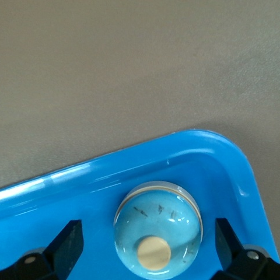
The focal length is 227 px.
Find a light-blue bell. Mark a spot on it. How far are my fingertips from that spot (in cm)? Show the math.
Where the fingertips would meet: pixel (148, 223), depth: about 16.4 cm
Light-blue bell: pixel (157, 230), depth: about 13.7 cm
Ahead = object depth - fingertip depth = 13.7 - 16.4 = -2.7 cm
Right of the fingertips: about 0.7 cm
Down from the fingertips: about -0.5 cm
Straight-line distance = sqrt(ahead^2 + right^2 + down^2) = sqrt((-2.7)^2 + 0.7^2 + (-0.5)^2) = 2.8 cm
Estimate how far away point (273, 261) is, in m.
0.106
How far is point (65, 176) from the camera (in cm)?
14.4
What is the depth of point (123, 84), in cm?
17.3
